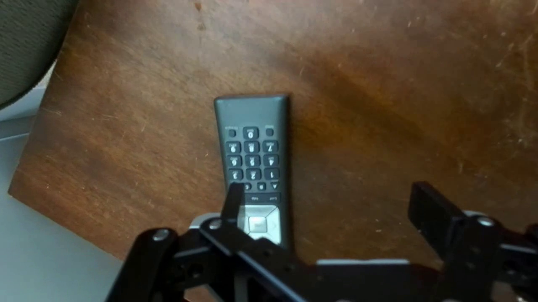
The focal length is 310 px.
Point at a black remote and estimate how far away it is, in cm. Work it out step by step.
Pixel: (251, 114)
Edges: (224, 172), (288, 171)
Size in the image = √((288 - 224)² + (172 - 171)²) = 64 px
Physical size ≈ 4.7 cm
Depth = focal length × physical size / size in the image = 310 × 4.7 / 64 = 22.8 cm
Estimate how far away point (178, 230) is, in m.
0.27
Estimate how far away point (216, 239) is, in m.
0.11
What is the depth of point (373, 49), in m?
0.21
